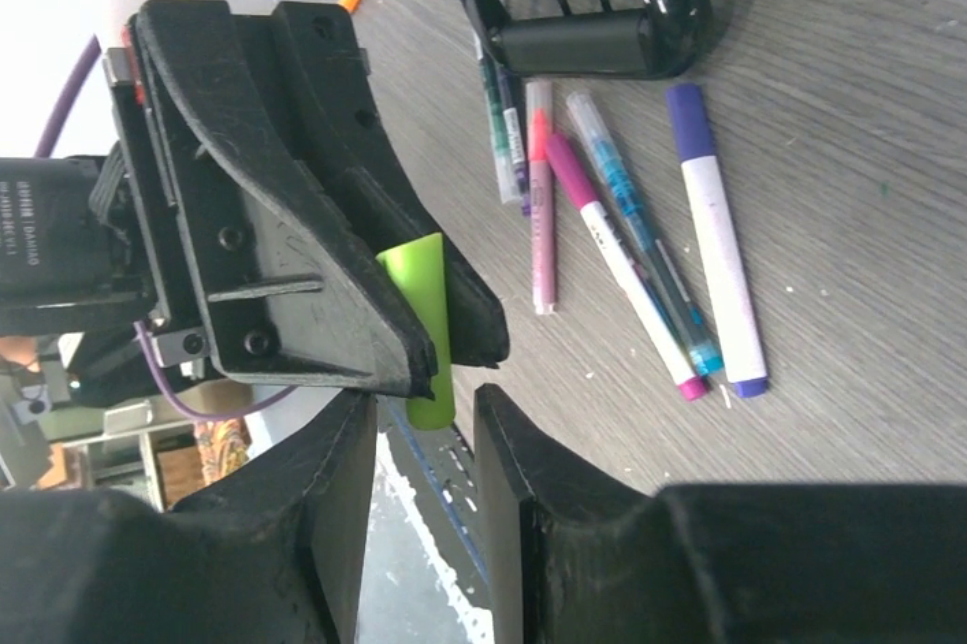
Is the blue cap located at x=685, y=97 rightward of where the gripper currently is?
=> yes
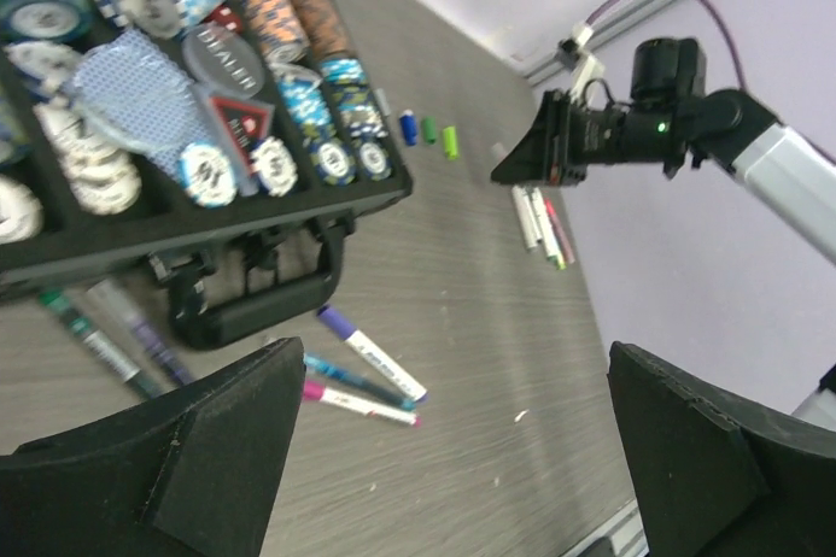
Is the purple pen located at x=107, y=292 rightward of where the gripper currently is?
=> no
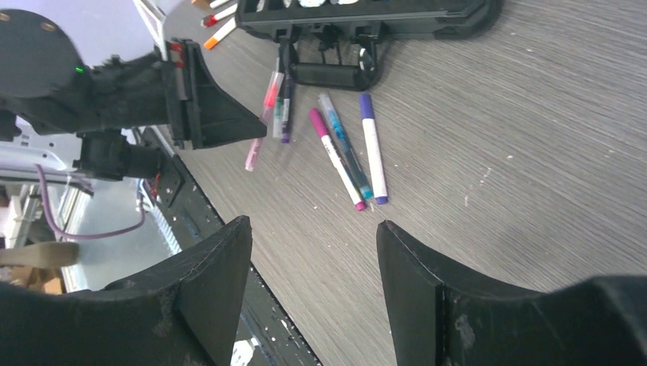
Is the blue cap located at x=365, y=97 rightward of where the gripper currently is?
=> yes
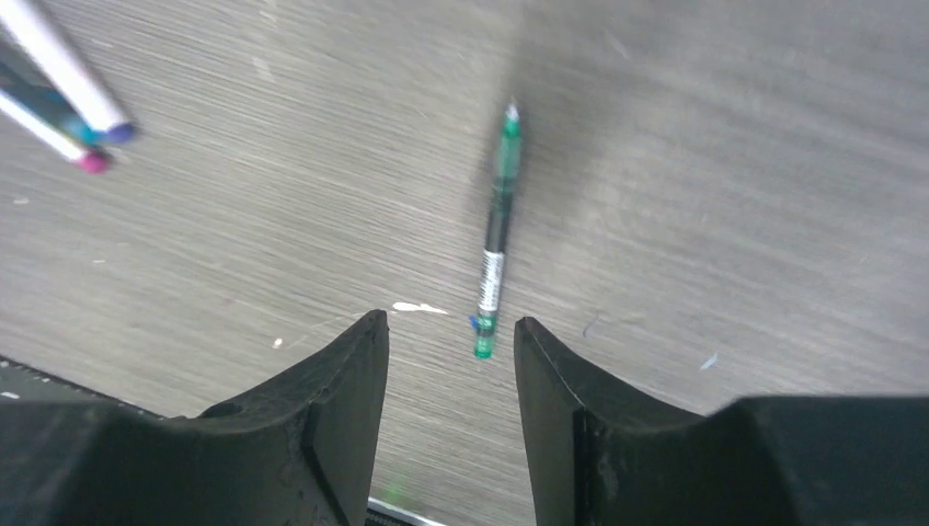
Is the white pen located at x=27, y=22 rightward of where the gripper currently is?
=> no
